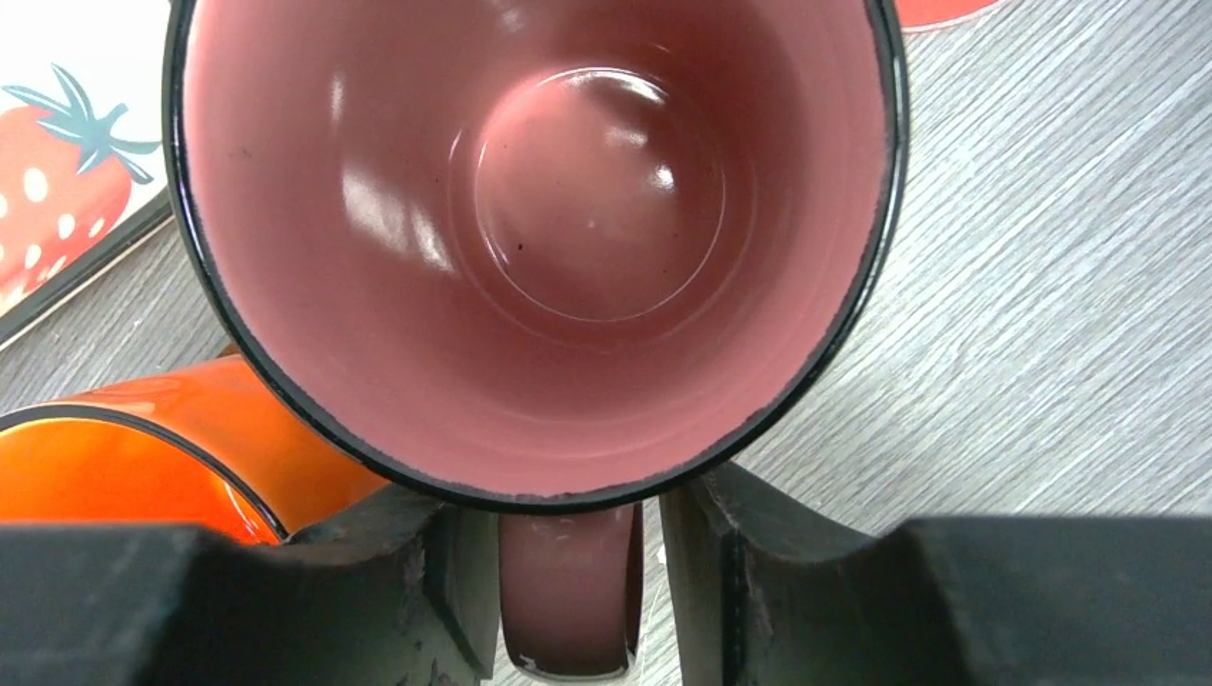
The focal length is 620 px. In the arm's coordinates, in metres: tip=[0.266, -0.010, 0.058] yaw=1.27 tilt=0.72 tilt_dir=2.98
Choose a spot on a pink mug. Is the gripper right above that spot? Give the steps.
Pink mug: at (536, 203)
Where the gripper would land: (586, 425)
Offset right in the image ≈ -0.013 m
Offset up in the image ≈ 0.052 m
Image right, in the arm's axes = (cos(yaw), sin(yaw)) = (cos(1.27), sin(1.27)) = (0.296, 0.955)
Image up, in the arm's axes = (-sin(yaw), cos(yaw)) = (-0.955, 0.296)
Move = offset right · image right + offset up · image up = -0.013 · (0.296, 0.955) + 0.052 · (-0.955, 0.296) = (-0.054, 0.003) m
Goal = tip + move = (0.266, -0.010) + (-0.054, 0.003) = (0.212, -0.007) m
Distance to move = √((-0.054)² + 0.003²) = 0.054 m
Lined up (within 0.02 m)? 0.054 ≥ 0.02, so no
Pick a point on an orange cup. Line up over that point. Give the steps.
Orange cup: at (179, 446)
Where the gripper would land: (586, 425)
Offset right in the image ≈ -0.067 m
Offset up in the image ≈ 0.006 m, after correcting for the viewing angle (in raw pixels, the point is below the landing spot)
Image right, in the arm's axes = (cos(yaw), sin(yaw)) = (cos(1.27), sin(1.27)) = (0.296, 0.955)
Image up, in the arm's axes = (-sin(yaw), cos(yaw)) = (-0.955, 0.296)
Move = offset right · image right + offset up · image up = -0.067 · (0.296, 0.955) + 0.006 · (-0.955, 0.296) = (-0.026, -0.062) m
Goal = tip + move = (0.266, -0.010) + (-0.026, -0.062) = (0.240, -0.072) m
Distance to move = √((-0.026)² + (-0.062)²) = 0.067 m
Lined up before moving (within 0.02 m)? 0.067 ≥ 0.02, so no
